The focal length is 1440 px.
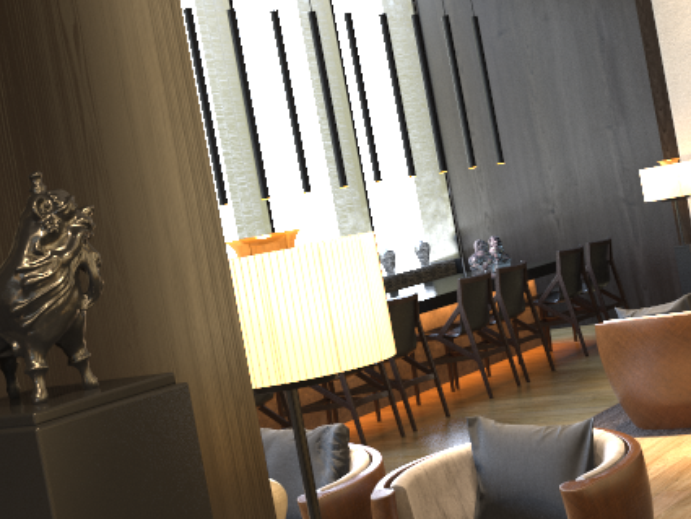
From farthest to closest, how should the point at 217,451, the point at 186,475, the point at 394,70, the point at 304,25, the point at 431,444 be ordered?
the point at 304,25 → the point at 394,70 → the point at 431,444 → the point at 217,451 → the point at 186,475

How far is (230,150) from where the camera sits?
1124 cm

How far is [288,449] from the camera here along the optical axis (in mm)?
4829

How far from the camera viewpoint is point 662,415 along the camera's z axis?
24.4ft

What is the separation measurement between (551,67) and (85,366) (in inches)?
477

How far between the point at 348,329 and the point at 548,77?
11318 mm

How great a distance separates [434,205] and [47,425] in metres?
12.7

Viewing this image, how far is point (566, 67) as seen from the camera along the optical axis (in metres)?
13.2

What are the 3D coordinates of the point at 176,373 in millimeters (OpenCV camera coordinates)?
(-237, 160, 2005)

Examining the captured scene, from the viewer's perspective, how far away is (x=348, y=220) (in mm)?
12823

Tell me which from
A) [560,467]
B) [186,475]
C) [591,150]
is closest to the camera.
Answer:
[186,475]

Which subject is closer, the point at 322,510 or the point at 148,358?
the point at 148,358

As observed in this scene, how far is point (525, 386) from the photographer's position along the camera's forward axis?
10.1 m

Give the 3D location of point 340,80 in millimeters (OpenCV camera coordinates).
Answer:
(-50, -1568, 12692)

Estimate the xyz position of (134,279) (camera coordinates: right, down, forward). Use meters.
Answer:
(-0.29, 0.03, 1.96)

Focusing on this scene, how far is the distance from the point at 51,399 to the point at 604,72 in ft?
39.3

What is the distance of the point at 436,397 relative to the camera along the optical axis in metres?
10.3

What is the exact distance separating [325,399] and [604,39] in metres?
5.49

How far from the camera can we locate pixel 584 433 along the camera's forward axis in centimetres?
426

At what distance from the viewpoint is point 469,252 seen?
45.8 feet

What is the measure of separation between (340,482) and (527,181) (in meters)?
9.39

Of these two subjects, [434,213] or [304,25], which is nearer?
[304,25]

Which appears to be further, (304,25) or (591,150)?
(591,150)
